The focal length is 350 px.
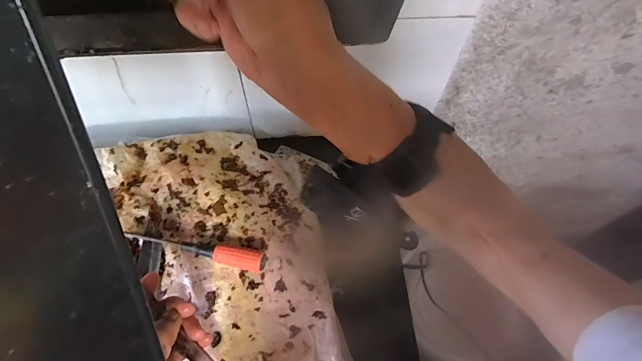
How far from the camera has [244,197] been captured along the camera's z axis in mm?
462

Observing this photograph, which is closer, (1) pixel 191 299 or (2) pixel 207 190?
(1) pixel 191 299

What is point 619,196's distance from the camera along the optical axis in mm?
1041

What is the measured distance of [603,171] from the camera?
88.8 cm

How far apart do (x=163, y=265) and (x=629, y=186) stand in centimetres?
118.3

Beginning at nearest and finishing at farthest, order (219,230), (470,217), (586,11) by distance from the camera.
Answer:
1. (470,217)
2. (219,230)
3. (586,11)

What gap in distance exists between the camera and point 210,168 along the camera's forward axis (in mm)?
498

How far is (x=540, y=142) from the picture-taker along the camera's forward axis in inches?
30.23

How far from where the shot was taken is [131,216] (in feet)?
1.434

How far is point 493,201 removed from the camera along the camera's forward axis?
252 mm

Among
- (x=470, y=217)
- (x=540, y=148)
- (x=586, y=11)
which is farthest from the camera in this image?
(x=540, y=148)

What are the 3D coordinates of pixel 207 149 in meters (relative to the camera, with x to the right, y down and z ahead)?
(-0.166, -0.044, 0.516)

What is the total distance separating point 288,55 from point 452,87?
1.662 feet

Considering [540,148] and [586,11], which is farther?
[540,148]

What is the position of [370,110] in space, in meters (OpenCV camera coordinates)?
(0.028, -0.040, 0.200)

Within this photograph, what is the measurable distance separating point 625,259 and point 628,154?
685 millimetres

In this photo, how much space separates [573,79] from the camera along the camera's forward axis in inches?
24.25

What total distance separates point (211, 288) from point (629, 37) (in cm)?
70.0

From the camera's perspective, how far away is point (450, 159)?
232mm

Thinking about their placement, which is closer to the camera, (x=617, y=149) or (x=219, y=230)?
(x=219, y=230)

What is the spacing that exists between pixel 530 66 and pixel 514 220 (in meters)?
0.449

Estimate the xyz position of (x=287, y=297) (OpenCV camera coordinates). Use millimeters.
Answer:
(-39, 136, 412)

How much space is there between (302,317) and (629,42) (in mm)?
639
